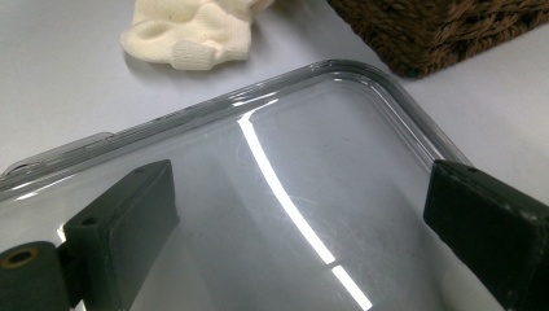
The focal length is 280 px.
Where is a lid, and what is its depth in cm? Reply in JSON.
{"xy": [302, 154], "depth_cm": 11.8}
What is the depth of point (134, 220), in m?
0.065
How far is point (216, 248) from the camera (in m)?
0.100
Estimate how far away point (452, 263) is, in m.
0.096
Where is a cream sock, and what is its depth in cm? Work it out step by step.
Location: (189, 34)
Endpoints: (122, 34), (250, 34)
Span in pixels = 250 - 122 = 128 px
Real span ≈ 6.4 cm
Depth = focal length * real span / span in pixels = 280 * 6.4 / 128 = 14.0 cm
